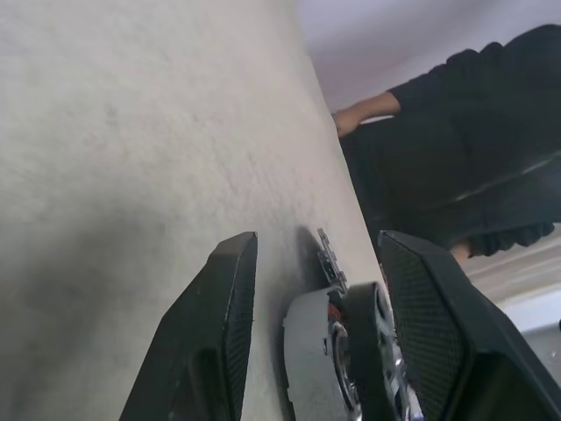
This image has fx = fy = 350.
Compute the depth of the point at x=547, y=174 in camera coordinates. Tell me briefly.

The z-distance from the camera to the point at x=547, y=174 is 863 mm.

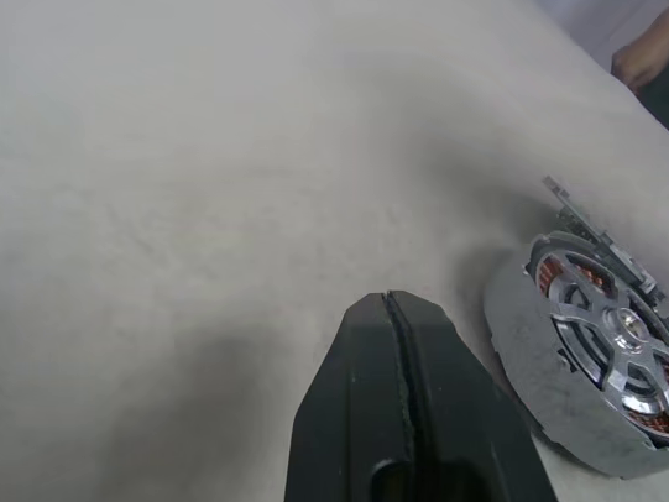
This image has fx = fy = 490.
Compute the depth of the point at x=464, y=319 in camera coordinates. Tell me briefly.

The z-distance from the camera to the point at x=464, y=319 is 171 mm.

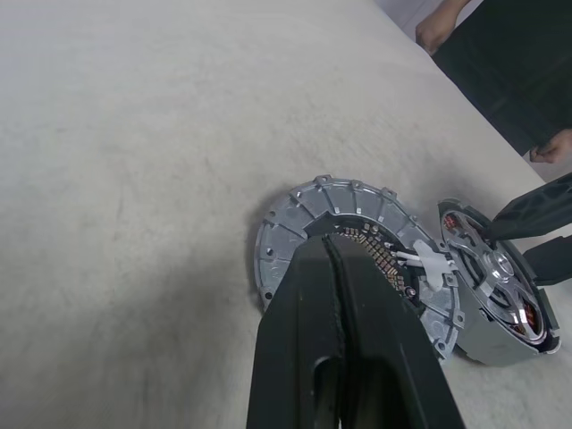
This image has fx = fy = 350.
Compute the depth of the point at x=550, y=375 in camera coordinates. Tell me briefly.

The z-distance from the camera to the point at x=550, y=375 is 205 mm.

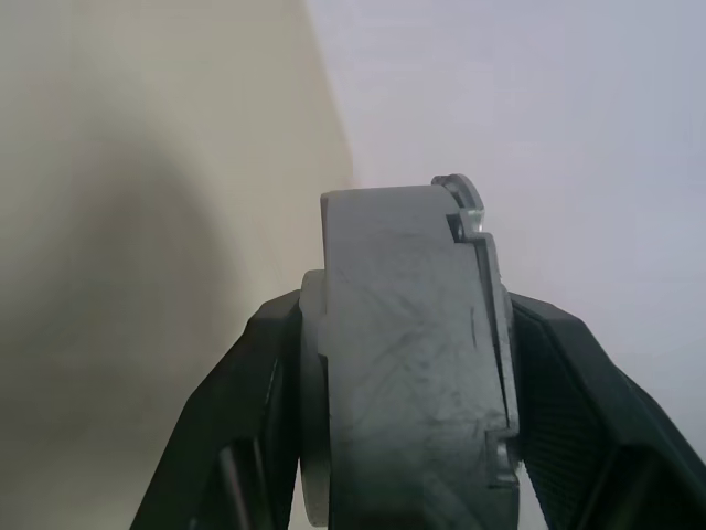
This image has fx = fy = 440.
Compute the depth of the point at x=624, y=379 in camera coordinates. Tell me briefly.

The z-distance from the camera to the point at x=624, y=379 is 65 mm.

